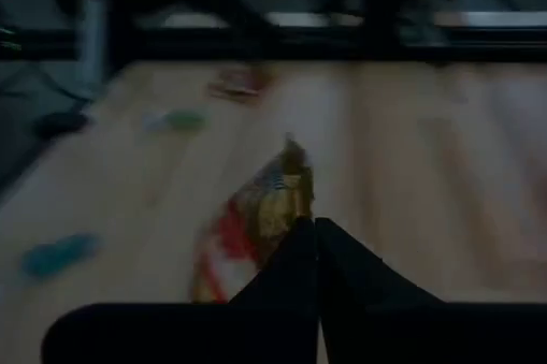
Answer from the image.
**Question:** In this image, is the small teal candy seen at column 48, row 258 narrower than 53 millimetres?
**Answer:** Yes

